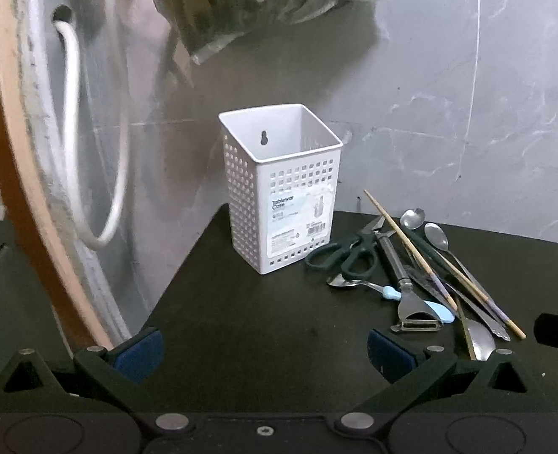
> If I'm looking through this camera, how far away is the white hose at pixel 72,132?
29 centimetres
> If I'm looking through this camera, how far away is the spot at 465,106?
37 centimetres
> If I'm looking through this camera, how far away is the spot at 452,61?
34 centimetres
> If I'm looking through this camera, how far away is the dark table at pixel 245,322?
30 centimetres
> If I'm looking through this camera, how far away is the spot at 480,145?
39 centimetres
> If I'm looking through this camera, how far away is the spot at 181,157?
48 centimetres
